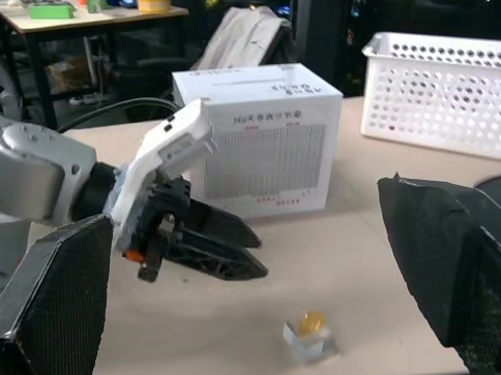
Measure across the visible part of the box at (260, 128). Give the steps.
True span ≈ 17.9 cm
Edges: (256, 67), (266, 215)
Span in pixels = √((266 − 256)² + (215 − 67)²) = 148 px
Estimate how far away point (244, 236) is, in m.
0.34
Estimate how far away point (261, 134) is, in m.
0.42
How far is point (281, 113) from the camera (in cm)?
40.8
